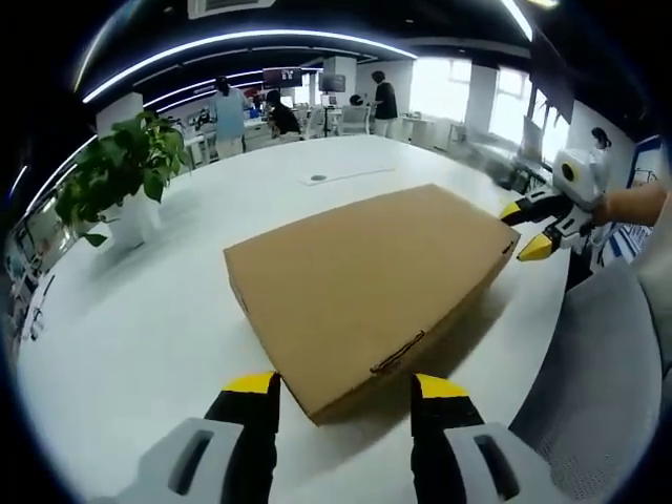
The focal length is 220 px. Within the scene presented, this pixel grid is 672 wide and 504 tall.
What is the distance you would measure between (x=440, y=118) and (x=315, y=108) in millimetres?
3218

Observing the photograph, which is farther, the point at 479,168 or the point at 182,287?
the point at 479,168

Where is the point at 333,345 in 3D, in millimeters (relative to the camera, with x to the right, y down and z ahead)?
(-7, 38, 113)

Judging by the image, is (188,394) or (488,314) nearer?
(188,394)

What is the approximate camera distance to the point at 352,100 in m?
2.420

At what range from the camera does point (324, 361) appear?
10.6 centimetres

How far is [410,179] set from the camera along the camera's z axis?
56.5 centimetres

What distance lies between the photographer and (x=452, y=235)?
0.624 ft

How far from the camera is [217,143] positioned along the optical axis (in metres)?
1.926

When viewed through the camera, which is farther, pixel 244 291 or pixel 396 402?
pixel 396 402

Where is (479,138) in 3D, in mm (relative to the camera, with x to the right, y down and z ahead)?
(2610, -2677, 3170)

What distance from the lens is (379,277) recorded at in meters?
0.150

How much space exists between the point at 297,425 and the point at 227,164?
91.4cm

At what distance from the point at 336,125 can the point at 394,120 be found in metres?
0.947

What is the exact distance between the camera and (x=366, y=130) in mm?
2836

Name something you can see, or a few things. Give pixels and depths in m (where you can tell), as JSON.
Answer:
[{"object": "white table", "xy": [137, 336]}, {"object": "closed brown cardboard shoe box", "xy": [368, 289], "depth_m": 0.142}, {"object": "potted green plant", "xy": [121, 173]}]

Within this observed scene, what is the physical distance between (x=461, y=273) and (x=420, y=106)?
5.448 meters

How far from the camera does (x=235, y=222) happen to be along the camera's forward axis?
0.384 meters
